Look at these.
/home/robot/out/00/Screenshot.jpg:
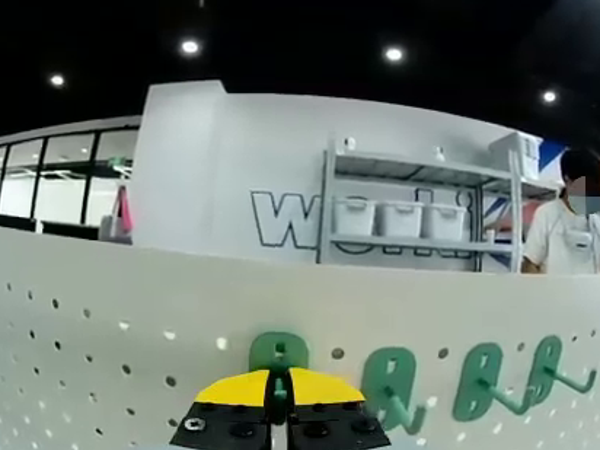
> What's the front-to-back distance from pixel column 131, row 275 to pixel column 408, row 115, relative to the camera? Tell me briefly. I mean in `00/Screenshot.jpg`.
by 2.5 meters
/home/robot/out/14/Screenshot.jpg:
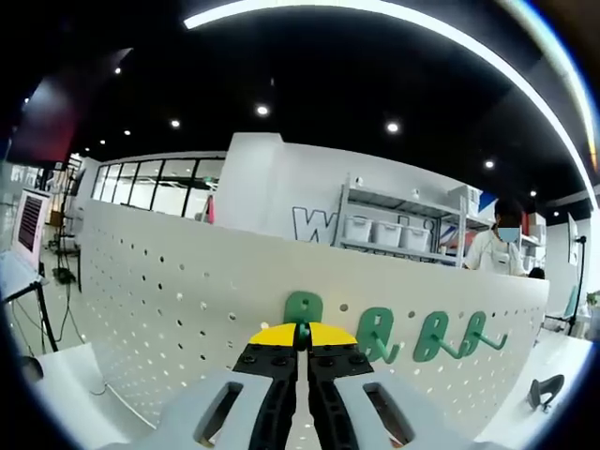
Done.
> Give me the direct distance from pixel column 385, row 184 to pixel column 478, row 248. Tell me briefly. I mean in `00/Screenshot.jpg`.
1.0 meters
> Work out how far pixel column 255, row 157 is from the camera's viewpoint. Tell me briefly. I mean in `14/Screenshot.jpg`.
Roughly 2.5 meters from the viewpoint.
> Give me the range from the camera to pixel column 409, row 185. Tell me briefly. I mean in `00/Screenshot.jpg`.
About 2.6 meters from the camera.
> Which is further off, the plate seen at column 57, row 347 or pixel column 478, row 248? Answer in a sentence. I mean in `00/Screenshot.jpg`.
Pixel column 478, row 248, it's more distant.
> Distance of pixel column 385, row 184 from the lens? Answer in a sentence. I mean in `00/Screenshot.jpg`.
It's roughly 2.6 meters from the lens.
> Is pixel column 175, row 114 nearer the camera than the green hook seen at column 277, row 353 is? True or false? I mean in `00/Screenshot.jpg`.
False.
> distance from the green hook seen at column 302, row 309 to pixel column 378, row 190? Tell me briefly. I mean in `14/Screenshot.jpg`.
Looks like 2.1 meters.
